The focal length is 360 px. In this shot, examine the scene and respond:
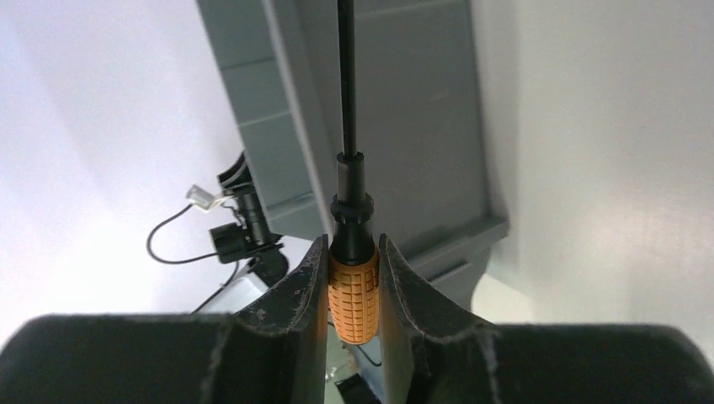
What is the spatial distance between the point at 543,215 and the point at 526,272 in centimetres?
6.8

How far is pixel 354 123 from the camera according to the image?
10.9 centimetres

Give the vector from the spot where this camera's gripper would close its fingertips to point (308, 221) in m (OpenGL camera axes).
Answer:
(-0.076, -0.013, -0.396)

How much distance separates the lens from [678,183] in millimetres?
201

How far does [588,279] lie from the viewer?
27.6cm

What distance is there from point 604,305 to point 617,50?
0.595 feet

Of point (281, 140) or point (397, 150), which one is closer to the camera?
point (397, 150)

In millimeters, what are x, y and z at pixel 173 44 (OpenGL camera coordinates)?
(-413, 351, -798)

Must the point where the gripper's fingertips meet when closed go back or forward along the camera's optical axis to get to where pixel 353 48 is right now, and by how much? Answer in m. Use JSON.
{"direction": "back", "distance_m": 0.051}

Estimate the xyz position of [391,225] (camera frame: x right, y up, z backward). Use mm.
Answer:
(24, -19, -287)

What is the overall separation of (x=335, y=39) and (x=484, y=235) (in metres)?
0.207

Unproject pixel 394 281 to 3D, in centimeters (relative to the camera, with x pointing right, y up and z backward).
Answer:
(0.9, -2.1, -9.6)

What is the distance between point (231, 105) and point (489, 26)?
0.319m

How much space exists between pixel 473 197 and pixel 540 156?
0.239ft

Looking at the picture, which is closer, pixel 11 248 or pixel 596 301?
pixel 596 301

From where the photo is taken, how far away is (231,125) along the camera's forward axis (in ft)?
2.943

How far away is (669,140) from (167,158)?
90.6cm

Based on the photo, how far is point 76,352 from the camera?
0.106 ft

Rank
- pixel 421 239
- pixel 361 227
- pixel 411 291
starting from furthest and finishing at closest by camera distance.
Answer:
1. pixel 421 239
2. pixel 361 227
3. pixel 411 291

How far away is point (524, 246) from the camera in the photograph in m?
0.322

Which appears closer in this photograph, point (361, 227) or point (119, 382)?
point (119, 382)

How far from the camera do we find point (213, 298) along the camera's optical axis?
688 mm

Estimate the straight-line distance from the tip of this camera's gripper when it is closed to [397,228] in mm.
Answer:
145

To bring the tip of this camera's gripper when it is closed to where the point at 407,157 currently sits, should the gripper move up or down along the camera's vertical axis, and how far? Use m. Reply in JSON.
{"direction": "up", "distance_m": 0.051}

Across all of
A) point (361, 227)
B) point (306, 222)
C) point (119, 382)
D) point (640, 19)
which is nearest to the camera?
point (119, 382)

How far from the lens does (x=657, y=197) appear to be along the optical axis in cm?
21.4

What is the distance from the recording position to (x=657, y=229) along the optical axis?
22.0 cm
